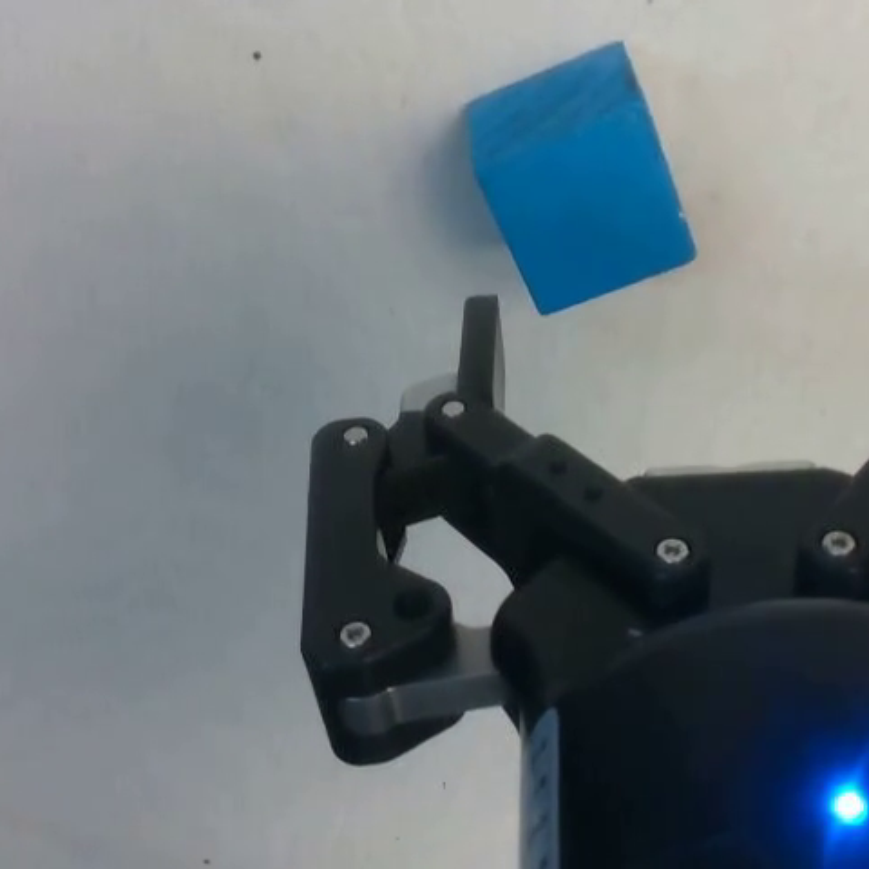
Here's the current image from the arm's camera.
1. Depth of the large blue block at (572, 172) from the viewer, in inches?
The large blue block at (572, 172) sits about 11.6 in away.
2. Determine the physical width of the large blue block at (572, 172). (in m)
About 0.048 m.
